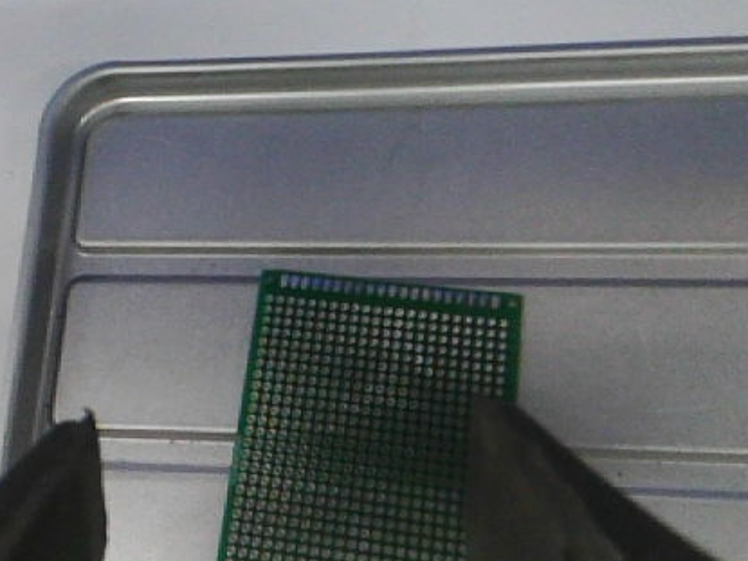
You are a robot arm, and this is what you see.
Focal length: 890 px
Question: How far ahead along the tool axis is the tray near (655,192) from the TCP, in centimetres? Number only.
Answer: 9.7

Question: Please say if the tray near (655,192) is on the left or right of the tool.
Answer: right

